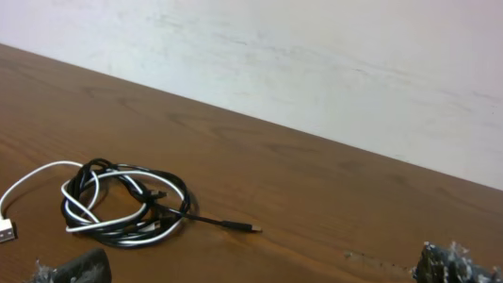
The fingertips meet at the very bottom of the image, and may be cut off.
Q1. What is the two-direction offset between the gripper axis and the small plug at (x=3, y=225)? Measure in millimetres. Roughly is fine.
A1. Left by 243 millimeters; down by 98 millimeters.

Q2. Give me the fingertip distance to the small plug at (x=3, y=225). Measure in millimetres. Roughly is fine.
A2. About 310 millimeters.

